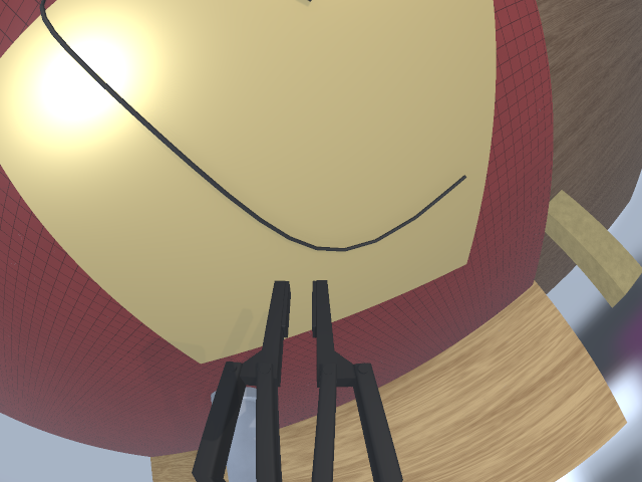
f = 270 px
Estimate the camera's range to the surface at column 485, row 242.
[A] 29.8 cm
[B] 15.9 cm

[A] 29.8 cm

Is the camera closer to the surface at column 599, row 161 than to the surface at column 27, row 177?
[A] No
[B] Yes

[A] No

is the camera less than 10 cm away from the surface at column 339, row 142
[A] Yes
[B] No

[B] No

